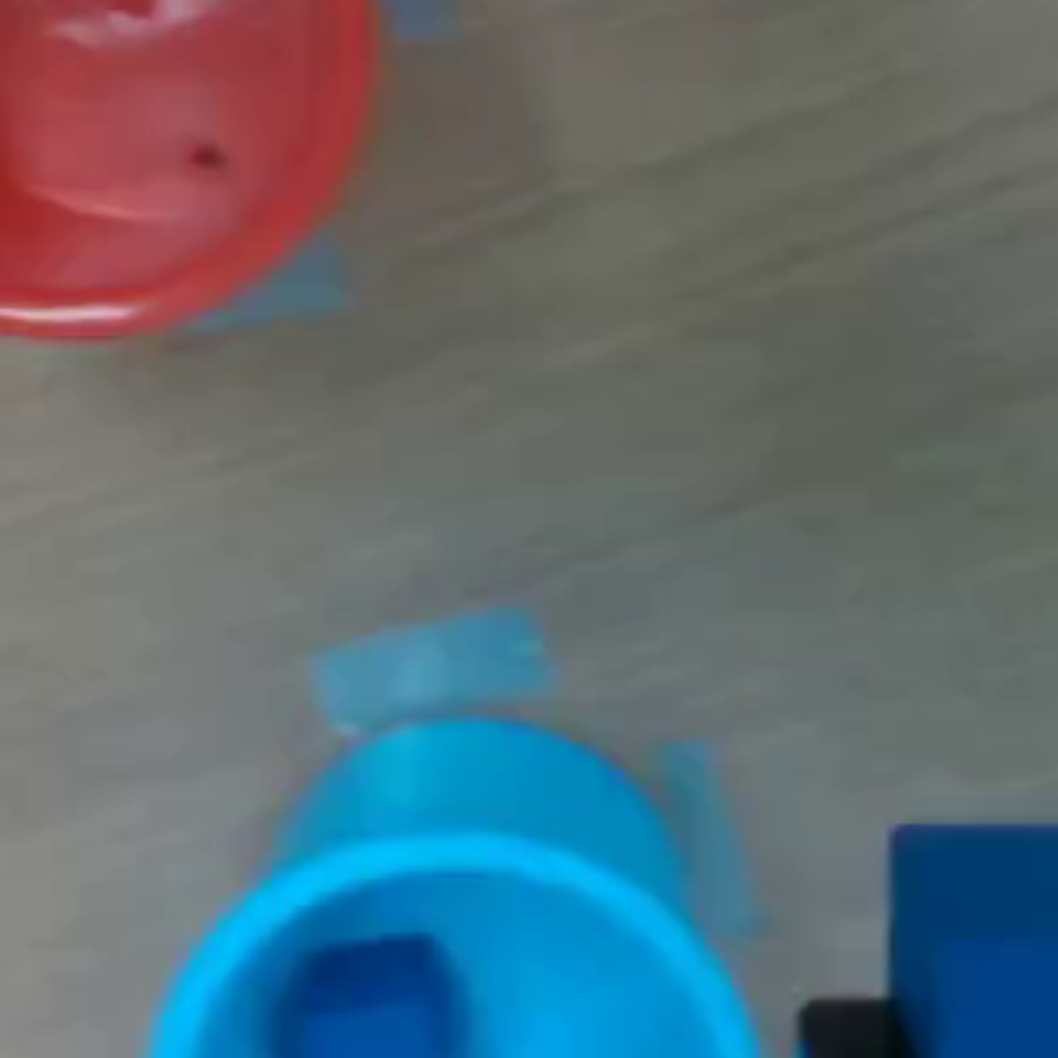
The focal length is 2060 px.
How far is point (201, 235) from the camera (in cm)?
35.8
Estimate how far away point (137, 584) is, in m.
0.393
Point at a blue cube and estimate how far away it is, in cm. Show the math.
Location: (367, 1019)
Edge pixels: (284, 1048), (453, 1029)
Size in pixels = sqrt((453 - 284)**2 + (1048 - 1029)**2) = 170 px
Physical size ~ 3.1 cm
Depth = focal length * physical size / size in pixels = 2060 * 3.1 / 170 = 37.6 cm
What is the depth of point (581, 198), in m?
0.378
